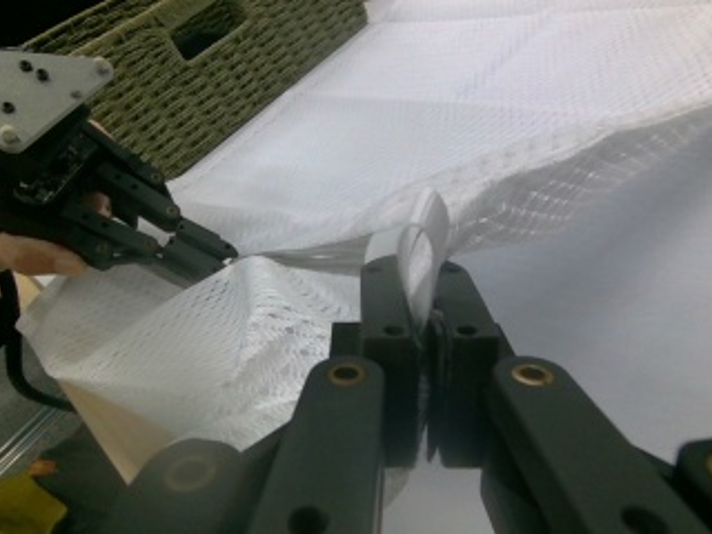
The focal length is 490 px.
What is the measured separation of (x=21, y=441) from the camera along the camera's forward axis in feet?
4.253

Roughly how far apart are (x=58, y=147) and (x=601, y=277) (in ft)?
0.830

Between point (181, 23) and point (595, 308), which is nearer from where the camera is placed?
point (595, 308)

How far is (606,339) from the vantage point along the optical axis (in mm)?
182

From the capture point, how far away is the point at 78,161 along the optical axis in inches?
9.87

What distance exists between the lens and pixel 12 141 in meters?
0.198

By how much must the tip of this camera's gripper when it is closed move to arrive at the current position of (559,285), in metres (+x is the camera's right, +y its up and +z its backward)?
(0.076, -0.002, -0.093)

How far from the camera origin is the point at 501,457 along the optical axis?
71mm

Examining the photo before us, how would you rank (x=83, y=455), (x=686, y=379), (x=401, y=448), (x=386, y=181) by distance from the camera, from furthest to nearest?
(x=83, y=455) → (x=386, y=181) → (x=686, y=379) → (x=401, y=448)

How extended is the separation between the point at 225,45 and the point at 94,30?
23.9 centimetres

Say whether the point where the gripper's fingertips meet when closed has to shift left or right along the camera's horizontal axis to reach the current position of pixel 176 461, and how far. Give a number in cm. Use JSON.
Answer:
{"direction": "left", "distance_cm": 3.3}

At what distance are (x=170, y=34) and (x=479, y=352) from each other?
42.6cm

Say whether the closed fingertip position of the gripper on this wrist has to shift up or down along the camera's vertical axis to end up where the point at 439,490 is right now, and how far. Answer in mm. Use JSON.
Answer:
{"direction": "down", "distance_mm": 70}

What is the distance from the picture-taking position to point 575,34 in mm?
354

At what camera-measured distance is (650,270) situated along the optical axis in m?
0.195

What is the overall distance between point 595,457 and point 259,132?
0.429 metres

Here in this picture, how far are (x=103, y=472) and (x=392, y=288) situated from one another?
345 mm

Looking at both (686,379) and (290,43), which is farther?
(290,43)

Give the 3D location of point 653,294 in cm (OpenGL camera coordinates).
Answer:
(11.8, -1.1, -18.8)

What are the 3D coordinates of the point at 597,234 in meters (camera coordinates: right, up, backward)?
(0.110, 0.015, -0.216)

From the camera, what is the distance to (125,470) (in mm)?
253

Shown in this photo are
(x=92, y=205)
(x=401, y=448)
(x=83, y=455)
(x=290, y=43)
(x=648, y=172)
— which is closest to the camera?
(x=401, y=448)

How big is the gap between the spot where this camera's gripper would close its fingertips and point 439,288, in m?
0.012

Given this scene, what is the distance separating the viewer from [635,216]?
0.216 meters

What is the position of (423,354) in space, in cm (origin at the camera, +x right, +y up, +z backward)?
(1.2, -1.6, -8.8)

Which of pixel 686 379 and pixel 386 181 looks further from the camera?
pixel 386 181

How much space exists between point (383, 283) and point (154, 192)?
0.214m
